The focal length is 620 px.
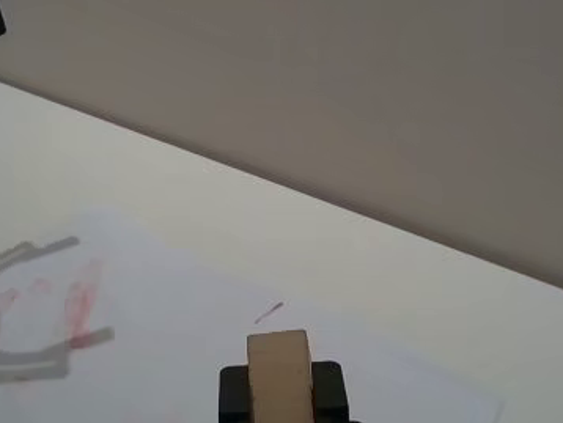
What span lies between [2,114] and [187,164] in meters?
0.191

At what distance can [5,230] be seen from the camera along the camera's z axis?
0.411m

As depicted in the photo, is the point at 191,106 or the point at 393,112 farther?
the point at 191,106

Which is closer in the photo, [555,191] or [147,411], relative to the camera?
[147,411]

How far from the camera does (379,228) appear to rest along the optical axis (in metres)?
0.422

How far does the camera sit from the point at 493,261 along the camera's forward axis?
403 millimetres

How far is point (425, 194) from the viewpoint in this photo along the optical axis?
406 millimetres

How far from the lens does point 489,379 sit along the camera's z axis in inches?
12.75

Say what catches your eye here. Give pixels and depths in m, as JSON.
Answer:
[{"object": "stamp", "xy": [282, 420], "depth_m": 0.154}, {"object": "white sheet", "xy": [158, 349], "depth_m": 0.333}]

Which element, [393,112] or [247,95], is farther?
[247,95]

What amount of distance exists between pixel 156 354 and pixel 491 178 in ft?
0.722

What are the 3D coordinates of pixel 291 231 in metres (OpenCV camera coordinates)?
(0.007, 0.014, 0.417)

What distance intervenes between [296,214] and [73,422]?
204mm

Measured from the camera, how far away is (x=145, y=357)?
0.328 meters

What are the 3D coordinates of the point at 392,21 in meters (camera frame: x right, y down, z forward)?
(0.063, -0.108, 0.356)

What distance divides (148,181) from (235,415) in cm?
32.8

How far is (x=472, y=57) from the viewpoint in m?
0.341

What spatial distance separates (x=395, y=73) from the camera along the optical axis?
37.2 cm
